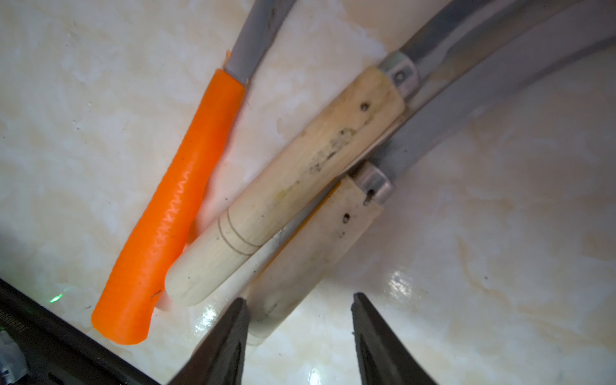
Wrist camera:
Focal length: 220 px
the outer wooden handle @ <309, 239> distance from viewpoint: 9.1 cm
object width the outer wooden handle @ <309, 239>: 2.1 cm
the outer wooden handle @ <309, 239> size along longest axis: 7.2 cm
